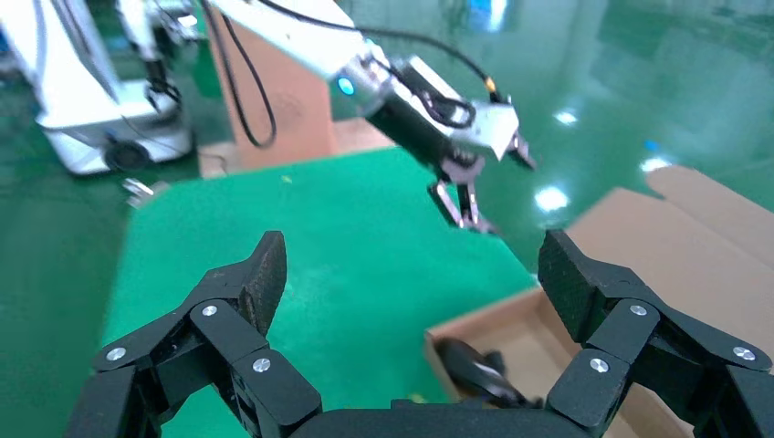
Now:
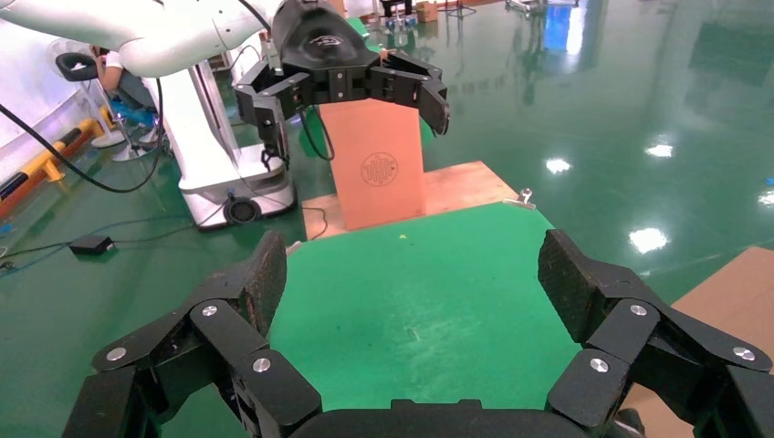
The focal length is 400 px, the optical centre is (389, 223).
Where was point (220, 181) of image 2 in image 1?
[96, 120]
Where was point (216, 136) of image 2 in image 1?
[88, 66]
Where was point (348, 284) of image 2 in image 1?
[214, 228]
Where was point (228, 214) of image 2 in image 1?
[110, 160]
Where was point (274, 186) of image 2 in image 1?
[165, 129]
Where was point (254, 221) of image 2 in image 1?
[143, 169]
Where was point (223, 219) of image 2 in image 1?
[103, 165]
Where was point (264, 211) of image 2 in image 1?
[154, 157]
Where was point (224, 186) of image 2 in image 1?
[102, 127]
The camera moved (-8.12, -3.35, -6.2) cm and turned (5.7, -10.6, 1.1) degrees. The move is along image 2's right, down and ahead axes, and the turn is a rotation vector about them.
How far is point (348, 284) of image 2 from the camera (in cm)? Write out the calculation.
In image 1: (214, 228)
Lens distortion: small
With the camera's turn undone = (214, 228) rotated by (-5.7, 10.6, -1.1) degrees = (296, 269)
Parallax in x = 296 - 348 = -52 px
Pixels from centre = 296 - 389 = -93 px
Depth = (focal length · move right - pixels from centre · move ahead) / parallax = (400 · (-8.12) - (-93) · (-6.2)) / (-52) = (-3248 - 576.6) / (-52) = -3824.6 / (-52) = 73.5 cm
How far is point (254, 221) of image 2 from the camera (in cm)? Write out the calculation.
In image 1: (143, 169)
Lens distortion: small
With the camera's turn undone = (143, 169) rotated by (-5.7, 10.6, -1.1) degrees = (236, 216)
Parallax in x = 236 - 254 = -18 px
Pixels from centre = 236 - 389 = -153 px
Depth = (focal length · move right - pixels from centre · move ahead) / parallax = (400 · (-8.12) - (-153) · (-6.2)) / (-18) = (-3248 - 948.6) / (-18) = -4196.6 / (-18) = 233.1 cm
